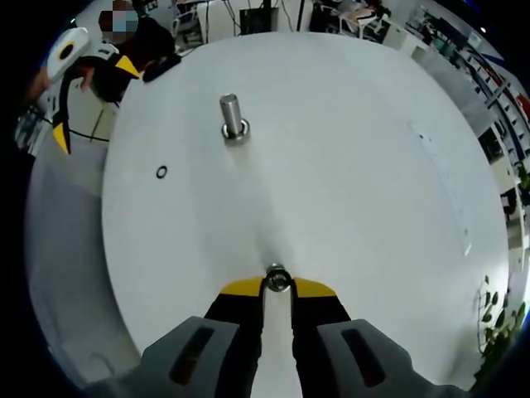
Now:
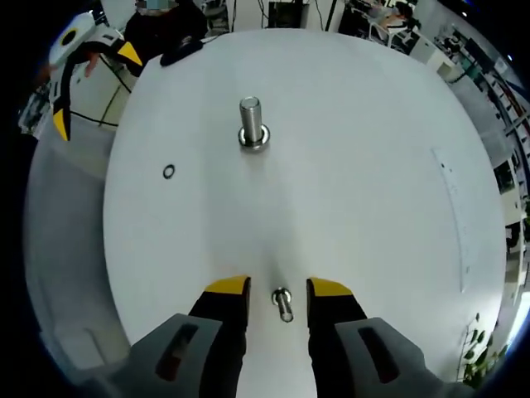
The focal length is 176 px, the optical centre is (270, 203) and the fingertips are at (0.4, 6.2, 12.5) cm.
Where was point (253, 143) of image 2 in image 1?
[235, 135]
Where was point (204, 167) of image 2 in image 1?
[193, 163]
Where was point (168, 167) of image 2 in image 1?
[161, 168]
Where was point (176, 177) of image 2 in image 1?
[168, 177]
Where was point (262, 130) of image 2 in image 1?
[242, 123]
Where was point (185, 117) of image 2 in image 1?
[172, 122]
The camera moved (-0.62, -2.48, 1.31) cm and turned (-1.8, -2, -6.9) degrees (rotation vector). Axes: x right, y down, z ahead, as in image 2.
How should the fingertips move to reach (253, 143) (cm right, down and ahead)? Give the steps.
Same point in image 1: (235, 135)
Lens distortion: too large to triangulate
Depth ≈ 17.9 cm
Right of the camera ≈ -1.8 cm
Down from the camera ≈ -6.4 cm
Offset = (right, down, depth) - fingertips = (-1.8, -6.4, 17.9) - (0.4, 6.2, 12.5) = (-2.2, -12.6, 5.4) cm
Is that point where the fingertips would close? no
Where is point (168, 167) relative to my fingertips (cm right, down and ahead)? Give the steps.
Same point in image 1: (161, 168)
Lens distortion: too large to triangulate
Depth ≈ 18.9 cm
Right of the camera ≈ -12.7 cm
Down from the camera ≈ -4.4 cm
Offset = (right, down, depth) - fingertips = (-12.7, -4.4, 18.9) - (0.4, 6.2, 12.5) = (-13.1, -10.6, 6.4) cm
Is that point where the fingertips would close? no
